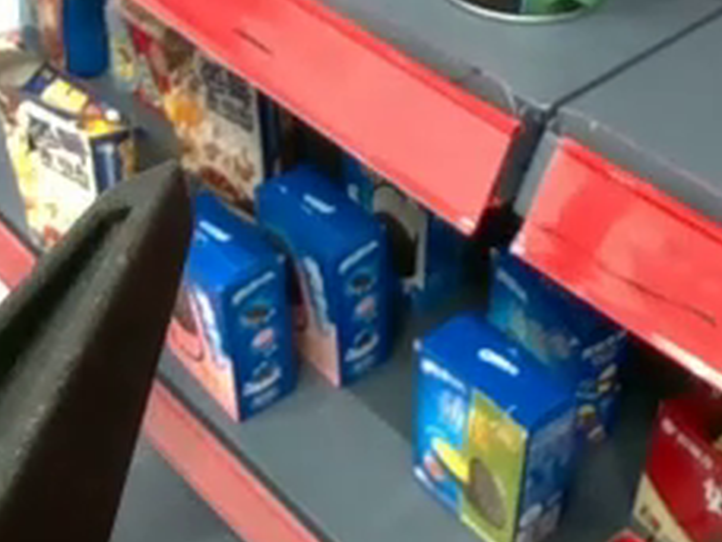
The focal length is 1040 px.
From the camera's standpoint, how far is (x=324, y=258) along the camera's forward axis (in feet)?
2.317

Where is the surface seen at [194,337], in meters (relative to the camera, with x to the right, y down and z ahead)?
(-0.108, 0.044, 0.735)

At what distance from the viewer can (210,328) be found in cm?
70.6

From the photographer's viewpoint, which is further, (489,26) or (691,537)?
(691,537)

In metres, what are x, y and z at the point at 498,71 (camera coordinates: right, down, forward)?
(0.048, -0.068, 0.347)

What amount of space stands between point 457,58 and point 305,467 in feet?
1.404

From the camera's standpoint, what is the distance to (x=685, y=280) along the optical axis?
29.6cm

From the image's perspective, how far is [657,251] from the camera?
0.990ft

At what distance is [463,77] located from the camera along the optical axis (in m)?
0.353

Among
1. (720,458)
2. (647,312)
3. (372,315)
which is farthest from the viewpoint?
(372,315)

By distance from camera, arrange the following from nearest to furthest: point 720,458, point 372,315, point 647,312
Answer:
point 647,312 < point 720,458 < point 372,315

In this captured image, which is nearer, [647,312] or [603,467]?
[647,312]

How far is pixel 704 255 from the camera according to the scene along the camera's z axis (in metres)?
0.292

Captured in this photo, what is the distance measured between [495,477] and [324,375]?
0.611 ft

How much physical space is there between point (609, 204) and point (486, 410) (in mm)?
315

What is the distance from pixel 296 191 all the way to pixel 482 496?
0.249 metres

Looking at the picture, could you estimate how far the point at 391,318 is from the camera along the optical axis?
2.584 ft

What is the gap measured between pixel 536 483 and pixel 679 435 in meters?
0.091

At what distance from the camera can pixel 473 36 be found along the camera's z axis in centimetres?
36.5

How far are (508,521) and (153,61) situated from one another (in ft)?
1.565

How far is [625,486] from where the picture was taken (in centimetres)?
68.0

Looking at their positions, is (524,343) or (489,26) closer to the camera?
(489,26)

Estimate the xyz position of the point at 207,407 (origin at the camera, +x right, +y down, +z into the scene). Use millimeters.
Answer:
(-104, 96, 768)
